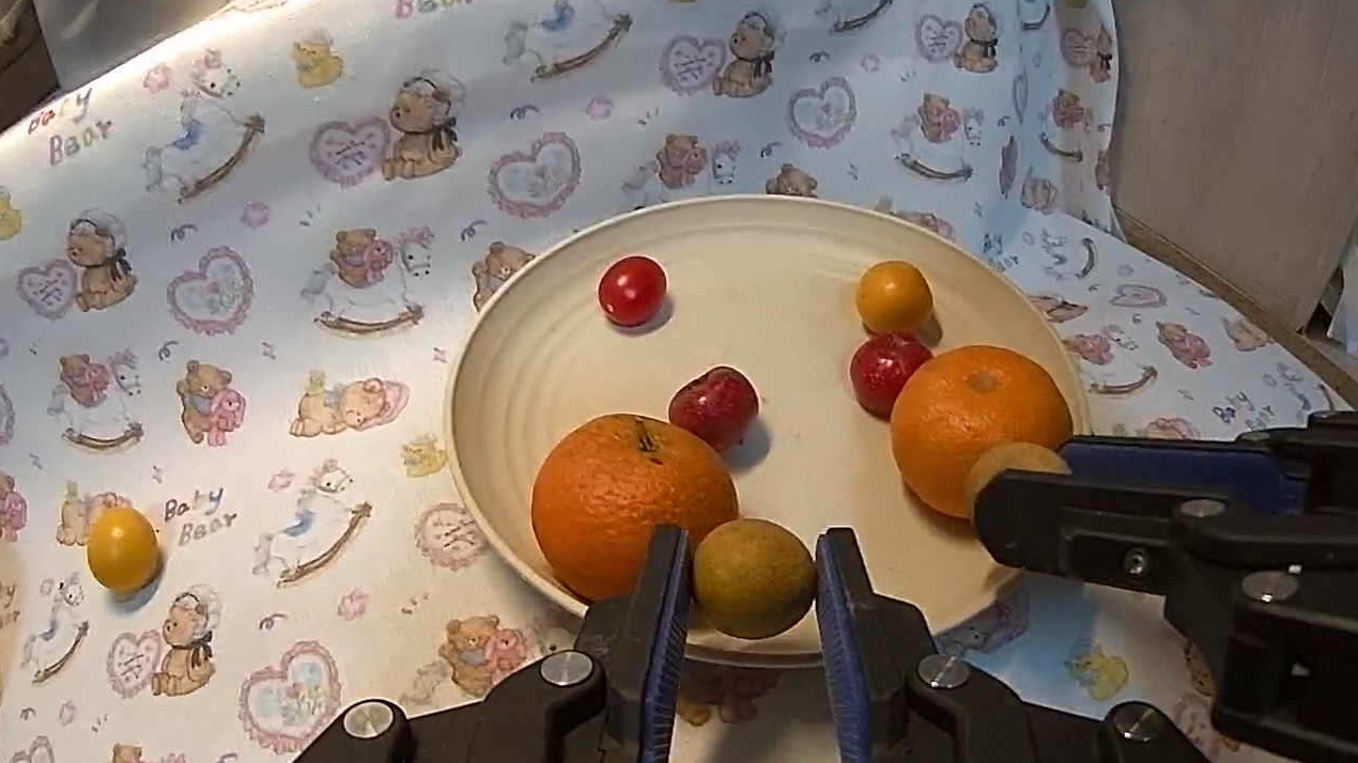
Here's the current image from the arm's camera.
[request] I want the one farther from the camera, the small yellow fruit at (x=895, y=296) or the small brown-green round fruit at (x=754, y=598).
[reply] It would be the small yellow fruit.
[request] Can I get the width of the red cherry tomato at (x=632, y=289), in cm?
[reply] About 2.5 centimeters, judging by the image.
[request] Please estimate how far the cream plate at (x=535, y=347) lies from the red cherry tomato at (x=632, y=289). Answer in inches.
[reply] Straight line: 1.6 inches.
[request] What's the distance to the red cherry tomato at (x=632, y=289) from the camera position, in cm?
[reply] I'd estimate 22.8 centimeters.
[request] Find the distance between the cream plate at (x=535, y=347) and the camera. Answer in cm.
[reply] 21.6 centimeters, roughly.
